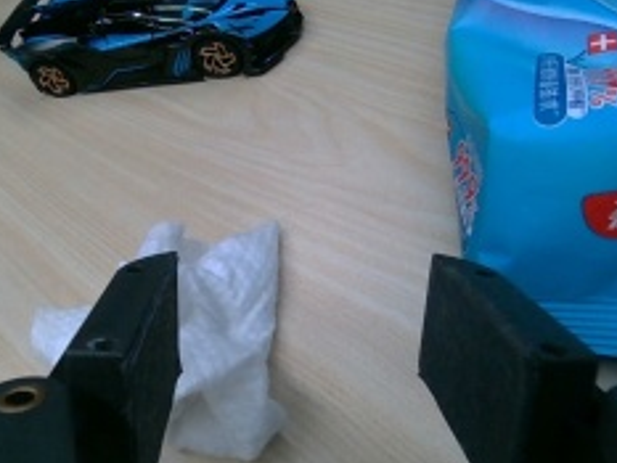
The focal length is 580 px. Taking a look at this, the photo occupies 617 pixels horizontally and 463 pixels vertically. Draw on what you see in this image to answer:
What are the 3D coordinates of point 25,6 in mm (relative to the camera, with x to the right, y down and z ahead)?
(-151, -121, 296)

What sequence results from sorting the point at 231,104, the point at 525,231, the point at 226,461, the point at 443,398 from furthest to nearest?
the point at 231,104 → the point at 226,461 → the point at 525,231 → the point at 443,398

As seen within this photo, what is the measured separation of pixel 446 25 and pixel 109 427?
243 mm

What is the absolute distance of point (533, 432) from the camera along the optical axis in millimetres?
72

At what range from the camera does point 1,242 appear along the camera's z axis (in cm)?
22.6

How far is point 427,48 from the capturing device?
0.838ft

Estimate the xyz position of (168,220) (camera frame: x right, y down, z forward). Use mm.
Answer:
(-53, -4, 214)

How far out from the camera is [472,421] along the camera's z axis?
0.273 feet

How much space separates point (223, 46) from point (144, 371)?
214 mm

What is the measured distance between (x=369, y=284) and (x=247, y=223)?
52mm

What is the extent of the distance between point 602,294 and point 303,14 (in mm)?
214

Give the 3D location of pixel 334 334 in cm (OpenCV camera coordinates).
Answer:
(0.7, 3.1, 17.1)

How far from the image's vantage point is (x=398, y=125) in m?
0.226

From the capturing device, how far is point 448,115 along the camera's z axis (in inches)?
7.13

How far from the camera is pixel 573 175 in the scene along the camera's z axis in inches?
4.87

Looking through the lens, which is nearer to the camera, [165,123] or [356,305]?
[356,305]

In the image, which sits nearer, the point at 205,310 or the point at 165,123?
the point at 205,310

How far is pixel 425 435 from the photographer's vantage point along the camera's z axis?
0.484 feet

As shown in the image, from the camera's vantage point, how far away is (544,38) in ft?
0.505

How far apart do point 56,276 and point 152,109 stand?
0.320ft

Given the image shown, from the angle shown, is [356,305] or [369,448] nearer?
[369,448]

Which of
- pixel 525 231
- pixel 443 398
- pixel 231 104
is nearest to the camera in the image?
pixel 443 398

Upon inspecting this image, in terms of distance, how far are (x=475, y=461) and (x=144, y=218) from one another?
0.167 m
